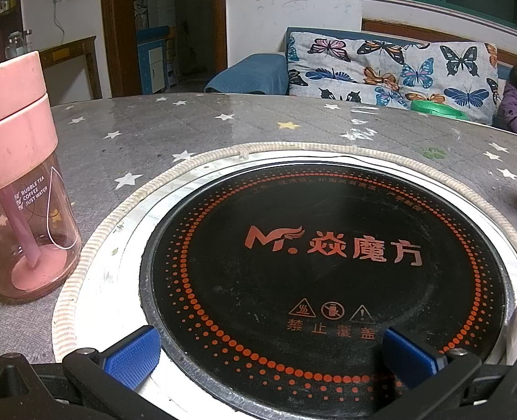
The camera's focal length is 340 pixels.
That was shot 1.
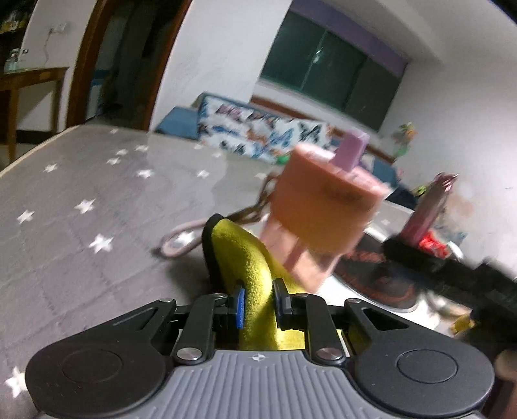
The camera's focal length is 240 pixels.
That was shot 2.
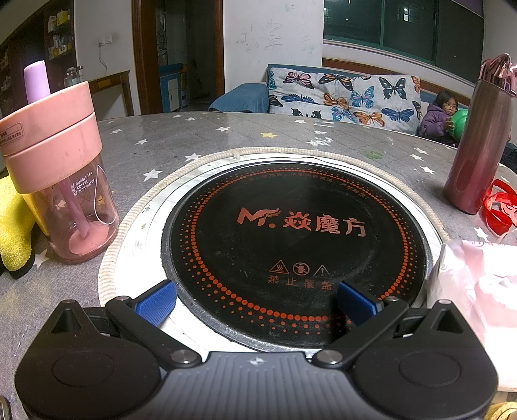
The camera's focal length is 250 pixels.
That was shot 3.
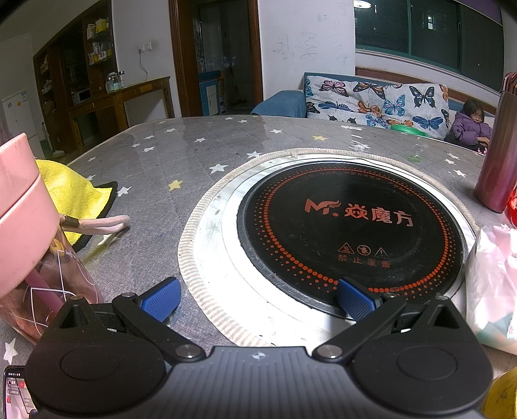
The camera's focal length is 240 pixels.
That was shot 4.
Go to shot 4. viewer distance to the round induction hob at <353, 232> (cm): 20.8
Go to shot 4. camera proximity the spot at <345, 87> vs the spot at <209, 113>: spot at <345, 87>
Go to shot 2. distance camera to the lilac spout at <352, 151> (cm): 16.6
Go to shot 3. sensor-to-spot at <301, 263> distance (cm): 17.5
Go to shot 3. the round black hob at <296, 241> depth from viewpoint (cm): 19.5
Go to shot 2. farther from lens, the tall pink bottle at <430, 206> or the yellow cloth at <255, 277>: tall pink bottle
